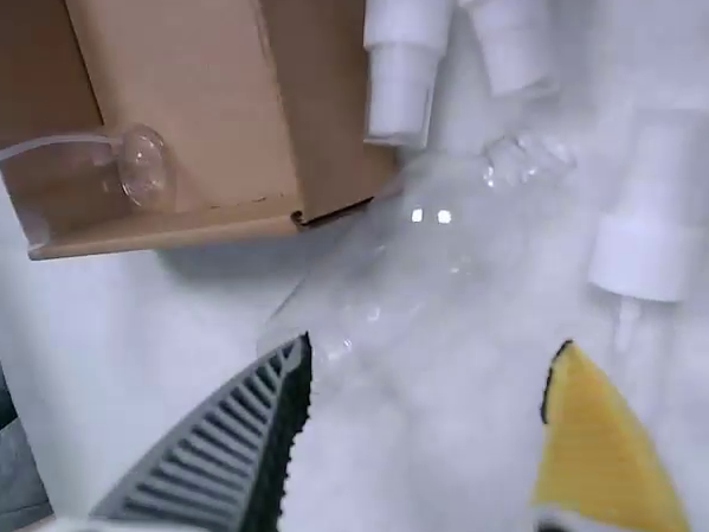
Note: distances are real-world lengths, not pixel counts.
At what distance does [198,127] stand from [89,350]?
0.165m

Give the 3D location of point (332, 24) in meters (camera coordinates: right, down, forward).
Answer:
(-0.006, -0.068, 0.152)

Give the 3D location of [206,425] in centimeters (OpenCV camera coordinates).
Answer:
(-2.7, 2.9, 9.6)

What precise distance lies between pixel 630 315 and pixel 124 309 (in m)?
0.236

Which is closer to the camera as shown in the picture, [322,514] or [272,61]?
[272,61]

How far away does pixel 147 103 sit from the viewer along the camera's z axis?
0.770 feet

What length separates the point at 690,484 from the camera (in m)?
0.152

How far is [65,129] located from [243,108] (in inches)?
3.77

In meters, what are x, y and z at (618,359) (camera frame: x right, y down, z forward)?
(0.076, 0.027, 0.155)

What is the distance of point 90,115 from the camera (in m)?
0.252

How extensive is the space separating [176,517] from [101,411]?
27.7 centimetres

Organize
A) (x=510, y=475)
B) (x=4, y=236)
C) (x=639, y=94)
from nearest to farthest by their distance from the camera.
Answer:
(x=639, y=94) → (x=510, y=475) → (x=4, y=236)

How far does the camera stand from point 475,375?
0.182m

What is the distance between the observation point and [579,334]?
159 mm

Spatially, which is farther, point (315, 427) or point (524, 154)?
point (315, 427)

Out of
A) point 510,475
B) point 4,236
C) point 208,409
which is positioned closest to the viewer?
point 208,409

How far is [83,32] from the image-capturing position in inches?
9.65

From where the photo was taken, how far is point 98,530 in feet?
0.237

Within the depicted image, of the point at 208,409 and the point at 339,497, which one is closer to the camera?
the point at 208,409

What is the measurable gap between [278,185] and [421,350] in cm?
8.2

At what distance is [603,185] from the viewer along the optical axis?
14.7cm

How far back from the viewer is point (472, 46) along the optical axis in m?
0.156

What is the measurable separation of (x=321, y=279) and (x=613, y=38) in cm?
12.2
